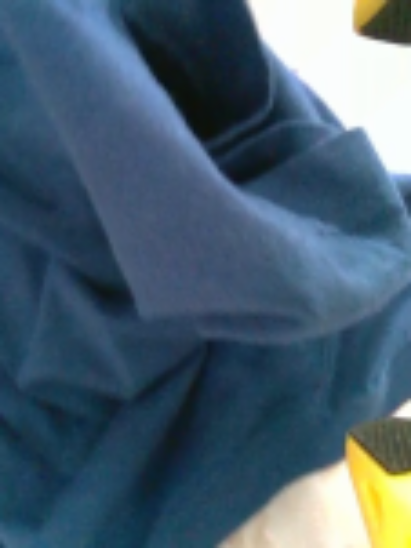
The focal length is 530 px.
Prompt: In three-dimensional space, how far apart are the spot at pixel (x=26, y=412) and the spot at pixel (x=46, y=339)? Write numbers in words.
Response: Thirty-four millimetres.

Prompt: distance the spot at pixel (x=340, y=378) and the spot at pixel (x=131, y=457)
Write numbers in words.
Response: Ninety-two millimetres.

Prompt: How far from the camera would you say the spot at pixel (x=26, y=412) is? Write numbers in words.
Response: Two hundred thirty-four millimetres.

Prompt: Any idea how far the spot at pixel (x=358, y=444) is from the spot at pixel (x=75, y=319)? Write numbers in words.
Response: One hundred sixty-five millimetres.

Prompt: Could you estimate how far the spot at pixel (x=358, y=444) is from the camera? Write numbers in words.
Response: Eighty-eight millimetres.

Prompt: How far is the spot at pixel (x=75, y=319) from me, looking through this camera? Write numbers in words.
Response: Two hundred thirty-one millimetres.

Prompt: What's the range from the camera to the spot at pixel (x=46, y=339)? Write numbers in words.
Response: Two hundred thirty-one millimetres.

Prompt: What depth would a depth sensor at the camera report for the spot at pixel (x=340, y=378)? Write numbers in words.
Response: Two hundred twenty-six millimetres.

